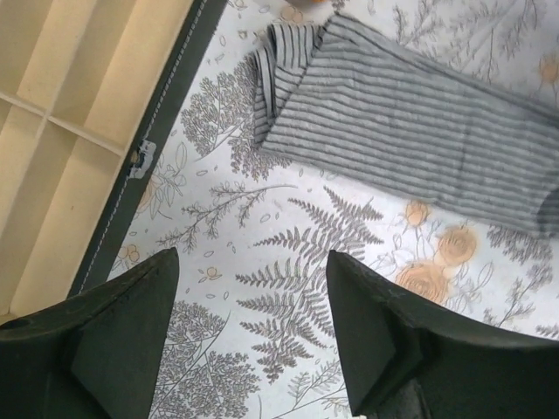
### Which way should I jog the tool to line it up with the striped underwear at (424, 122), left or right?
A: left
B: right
B

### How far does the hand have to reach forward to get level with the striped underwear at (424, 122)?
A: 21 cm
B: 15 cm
B

